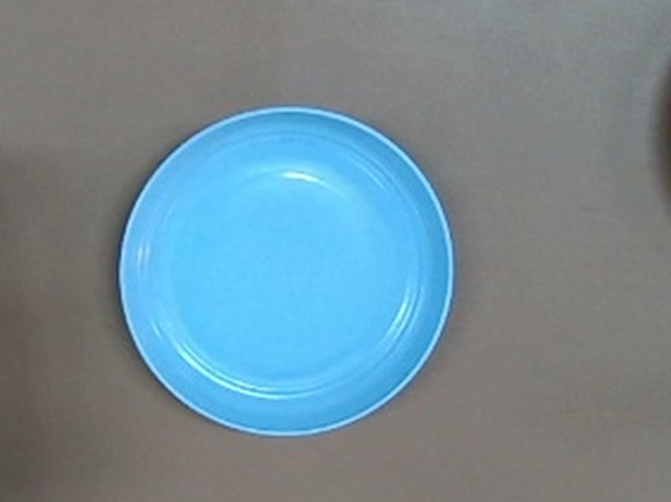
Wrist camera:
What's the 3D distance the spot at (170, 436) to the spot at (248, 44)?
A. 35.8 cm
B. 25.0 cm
B
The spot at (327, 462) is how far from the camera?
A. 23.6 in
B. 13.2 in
A
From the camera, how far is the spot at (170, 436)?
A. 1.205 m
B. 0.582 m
B
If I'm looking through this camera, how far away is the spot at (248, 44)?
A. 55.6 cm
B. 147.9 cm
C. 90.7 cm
A
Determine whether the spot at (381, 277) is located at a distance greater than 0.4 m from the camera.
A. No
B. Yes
B
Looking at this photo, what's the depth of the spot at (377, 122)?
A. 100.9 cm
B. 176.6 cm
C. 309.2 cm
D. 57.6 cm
D
